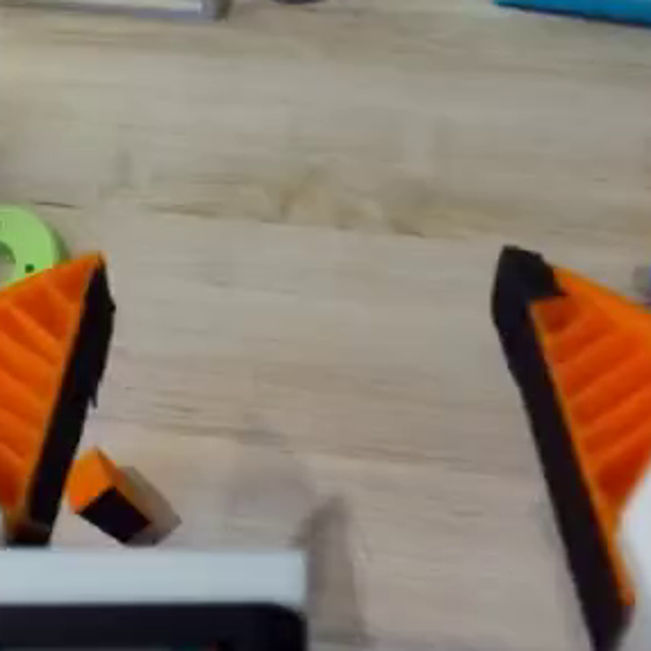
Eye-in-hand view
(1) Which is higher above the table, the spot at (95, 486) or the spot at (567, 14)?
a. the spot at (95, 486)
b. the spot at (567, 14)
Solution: a
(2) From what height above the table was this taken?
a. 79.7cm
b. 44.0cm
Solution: b
